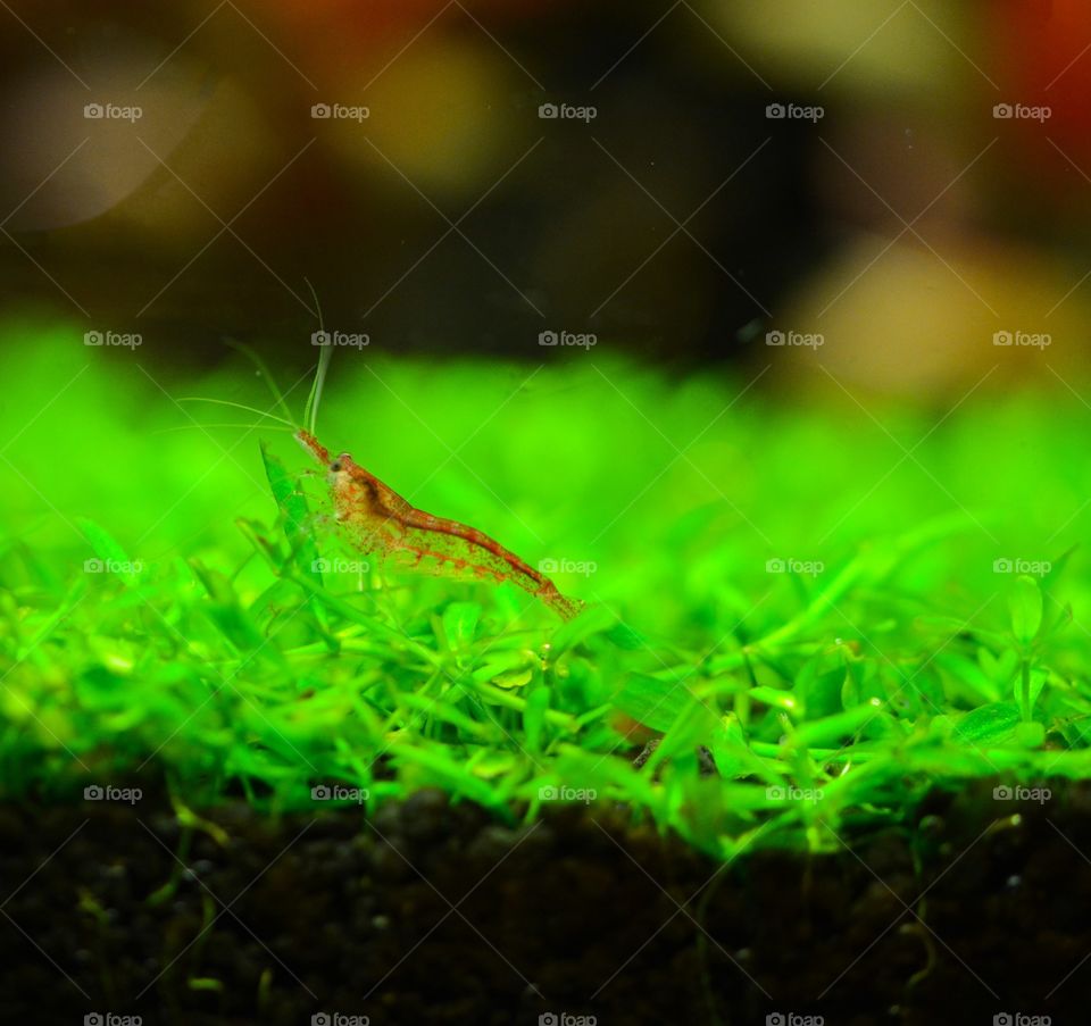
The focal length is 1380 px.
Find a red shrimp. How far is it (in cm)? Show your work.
Location: (423, 531)
Edges: (296, 438), (577, 612)
Apparent size = √((577 - 296)² + (612 - 438)²) = 331 px
Real size ≈ 2.3 cm
Distance from the camera = focal length · real size / apparent size = 1380 · 2.3 / 331 = 9.6 cm
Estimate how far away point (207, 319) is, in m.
0.10
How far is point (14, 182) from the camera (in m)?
0.10
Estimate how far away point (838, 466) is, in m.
0.11
